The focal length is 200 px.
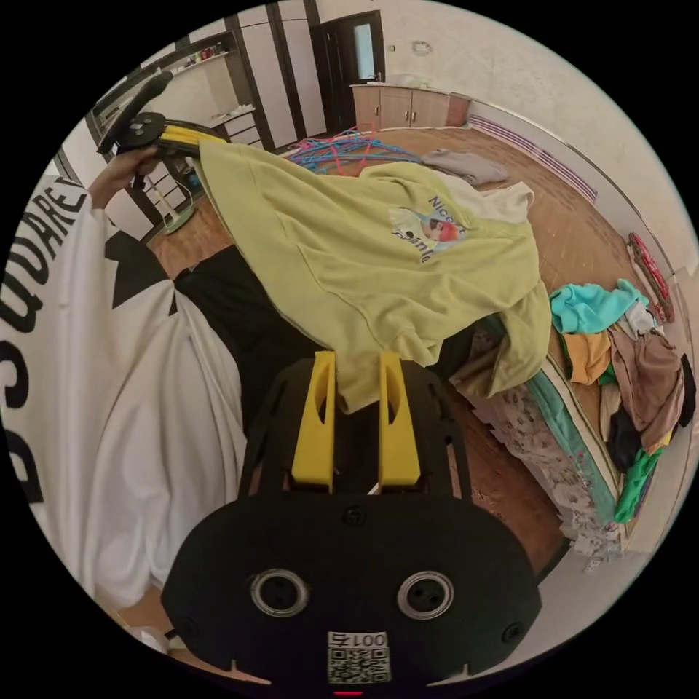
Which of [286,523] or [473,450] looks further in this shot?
[473,450]

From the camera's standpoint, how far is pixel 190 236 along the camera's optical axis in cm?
158.1

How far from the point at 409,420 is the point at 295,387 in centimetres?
5.1

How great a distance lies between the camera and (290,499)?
0.048 meters

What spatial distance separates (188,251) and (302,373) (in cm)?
230.4

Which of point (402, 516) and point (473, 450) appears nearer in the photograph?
point (402, 516)

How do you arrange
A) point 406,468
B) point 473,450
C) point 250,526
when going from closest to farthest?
point 250,526 < point 406,468 < point 473,450

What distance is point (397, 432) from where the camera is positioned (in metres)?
0.072

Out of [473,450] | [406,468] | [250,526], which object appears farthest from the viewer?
[473,450]

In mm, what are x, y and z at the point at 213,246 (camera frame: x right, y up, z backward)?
(-1217, 954, -1427)

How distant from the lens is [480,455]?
2.616 ft

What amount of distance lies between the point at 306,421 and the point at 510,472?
121.1 cm

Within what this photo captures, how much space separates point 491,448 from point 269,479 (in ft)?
3.633

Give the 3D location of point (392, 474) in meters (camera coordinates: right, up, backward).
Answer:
(0.013, -0.039, -0.060)

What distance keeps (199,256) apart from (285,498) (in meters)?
2.099

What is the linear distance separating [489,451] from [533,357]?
0.747 m

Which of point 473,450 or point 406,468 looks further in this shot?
point 473,450

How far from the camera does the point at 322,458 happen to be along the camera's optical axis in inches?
2.55

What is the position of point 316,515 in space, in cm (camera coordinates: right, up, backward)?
(-0.9, -4.3, -4.4)

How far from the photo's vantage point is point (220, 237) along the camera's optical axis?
1.466 m

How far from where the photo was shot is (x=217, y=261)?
26.4cm

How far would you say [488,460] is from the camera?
0.786m

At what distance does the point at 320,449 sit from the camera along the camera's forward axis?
6.7 centimetres
